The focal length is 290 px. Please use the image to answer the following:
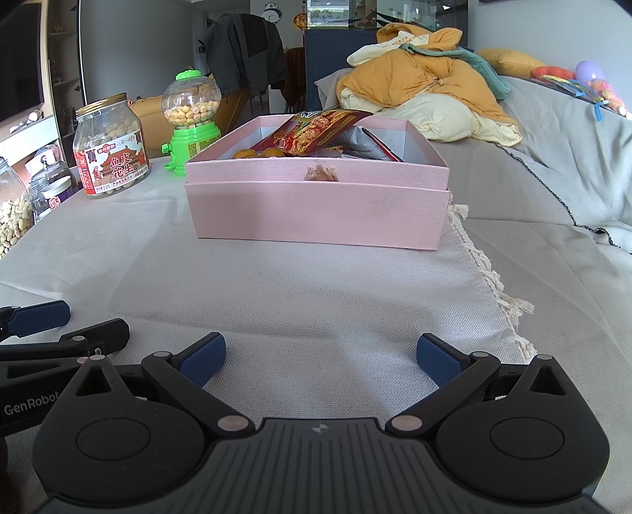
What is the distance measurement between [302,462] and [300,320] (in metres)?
0.119

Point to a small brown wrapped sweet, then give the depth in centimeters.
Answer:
(321, 173), 19.1 centimeters

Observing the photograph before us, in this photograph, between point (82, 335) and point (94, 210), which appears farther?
point (94, 210)

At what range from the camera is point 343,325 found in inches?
6.31

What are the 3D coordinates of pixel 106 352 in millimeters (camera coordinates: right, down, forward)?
(-112, 46, 121)

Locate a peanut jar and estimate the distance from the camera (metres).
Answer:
[111,152], 0.302 metres

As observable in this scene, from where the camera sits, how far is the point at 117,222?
263mm

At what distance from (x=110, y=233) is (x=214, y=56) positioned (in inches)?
52.54

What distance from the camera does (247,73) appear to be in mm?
1209

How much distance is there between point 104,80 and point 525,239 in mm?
3607

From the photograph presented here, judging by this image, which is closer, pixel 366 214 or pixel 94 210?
pixel 366 214

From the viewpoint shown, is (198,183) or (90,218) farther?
(90,218)

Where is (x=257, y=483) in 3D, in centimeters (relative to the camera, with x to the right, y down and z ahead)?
(-1.0, 3.6, 3.8)

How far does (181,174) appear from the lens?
357mm

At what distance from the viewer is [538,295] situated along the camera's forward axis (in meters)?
0.263

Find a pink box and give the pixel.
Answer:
(316, 214)

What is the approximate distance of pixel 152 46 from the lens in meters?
2.631

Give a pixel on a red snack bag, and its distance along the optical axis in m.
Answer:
[320, 131], 0.261 m

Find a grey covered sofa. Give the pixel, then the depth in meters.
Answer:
(553, 158), 0.636 meters

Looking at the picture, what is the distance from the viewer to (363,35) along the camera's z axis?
47.76 inches

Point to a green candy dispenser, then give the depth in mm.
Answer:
[192, 123], 330 mm

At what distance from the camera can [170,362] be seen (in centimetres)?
8.4

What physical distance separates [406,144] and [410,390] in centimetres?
30.7
